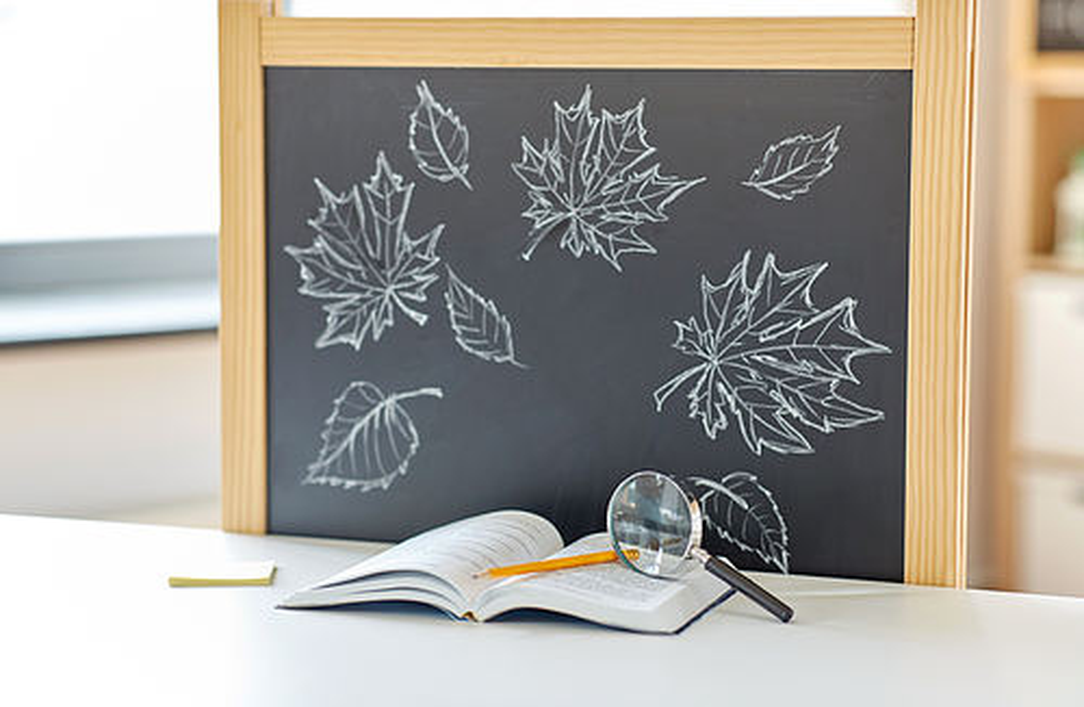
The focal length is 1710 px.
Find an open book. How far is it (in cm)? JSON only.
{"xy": [493, 597], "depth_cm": 110.6}
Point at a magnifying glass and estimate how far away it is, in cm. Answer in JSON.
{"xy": [670, 534], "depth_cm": 113.8}
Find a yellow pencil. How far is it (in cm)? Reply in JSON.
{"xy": [553, 564], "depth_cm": 114.0}
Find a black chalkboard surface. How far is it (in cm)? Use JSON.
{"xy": [590, 302], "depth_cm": 124.3}
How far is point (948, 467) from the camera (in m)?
1.199
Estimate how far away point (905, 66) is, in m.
1.188
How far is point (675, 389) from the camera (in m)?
1.233
